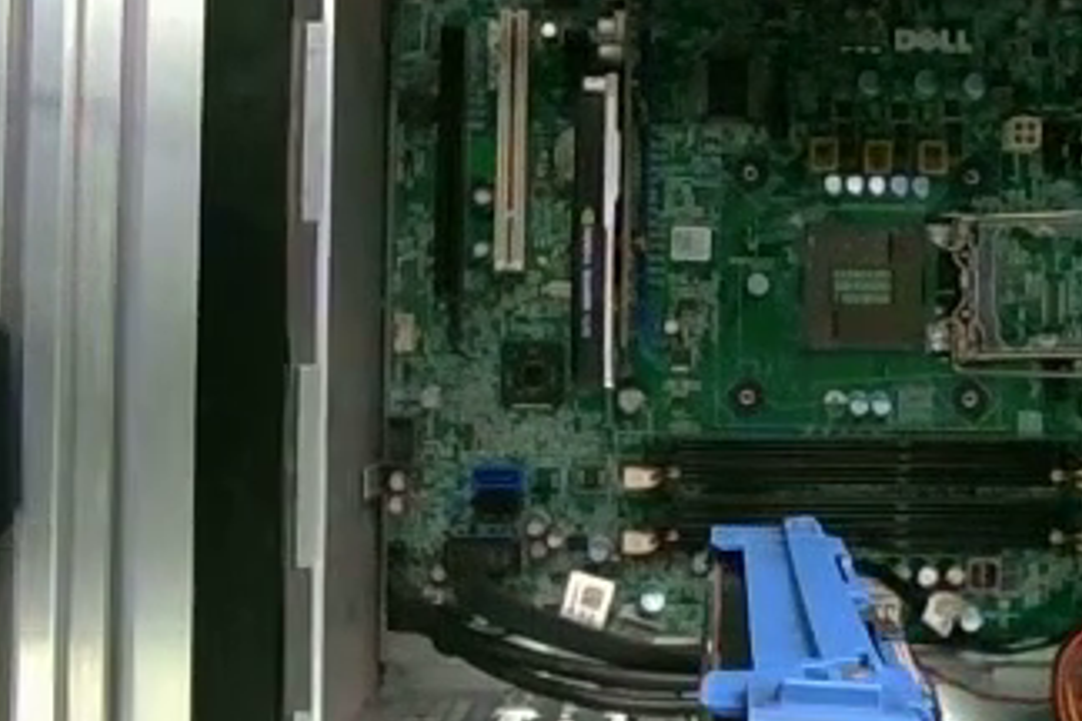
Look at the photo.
Input: Which side border of the image, left or right, has less space between it and the motherboard at column 759, row 242?
Output: Right
Input: If the photo were mistakenly rotated 180 degrees and then flipped left-to-right, which side of centre would the motherboard at column 759, row 242 be on, right or left?
Output: Right
